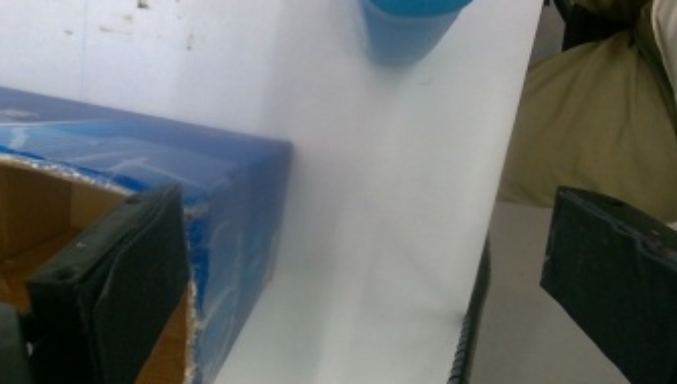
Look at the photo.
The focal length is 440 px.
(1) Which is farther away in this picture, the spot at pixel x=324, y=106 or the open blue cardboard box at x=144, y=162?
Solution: That would be the spot at pixel x=324, y=106.
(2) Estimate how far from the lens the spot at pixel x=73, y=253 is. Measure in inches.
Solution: I'd say 2.7 inches.
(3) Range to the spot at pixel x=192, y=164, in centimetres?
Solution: The depth is 18.0 centimetres.
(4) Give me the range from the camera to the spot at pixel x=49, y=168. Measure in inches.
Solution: I'd say 5.5 inches.
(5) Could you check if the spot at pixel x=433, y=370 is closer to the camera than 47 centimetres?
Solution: yes
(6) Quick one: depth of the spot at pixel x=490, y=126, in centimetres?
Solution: I'd say 29.4 centimetres.
